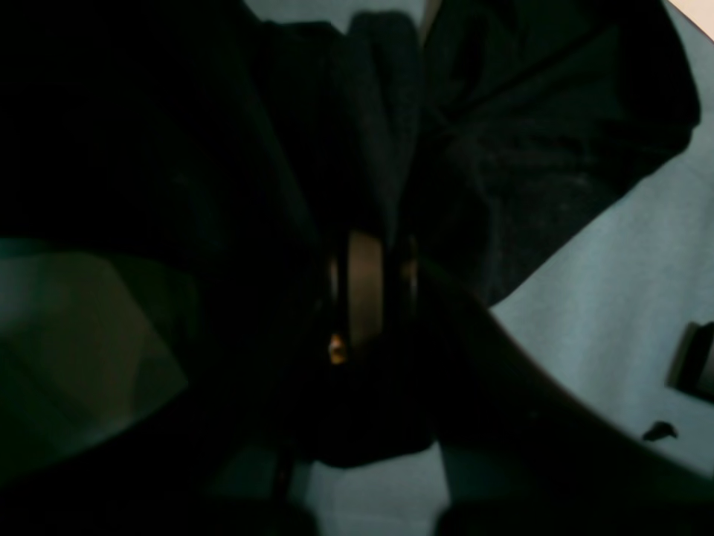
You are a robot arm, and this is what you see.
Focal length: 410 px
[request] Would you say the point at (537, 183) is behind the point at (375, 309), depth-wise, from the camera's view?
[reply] Yes
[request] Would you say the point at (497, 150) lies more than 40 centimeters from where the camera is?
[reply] No
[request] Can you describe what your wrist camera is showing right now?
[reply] The view is dim, with dark, crumpled fabric lying over a pale grey-blue surface. The dark shapes of the gripper reach in from the bottom, and a small black object sits near the right edge. The lower left looks greenish and is hard to make out.
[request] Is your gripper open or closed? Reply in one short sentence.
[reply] It's too dark around the fingers to tell for sure.
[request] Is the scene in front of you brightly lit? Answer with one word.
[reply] No
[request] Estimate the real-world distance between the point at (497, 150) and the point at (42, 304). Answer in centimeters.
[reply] 21.3 centimeters
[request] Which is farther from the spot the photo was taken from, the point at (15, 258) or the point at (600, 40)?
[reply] The point at (600, 40)
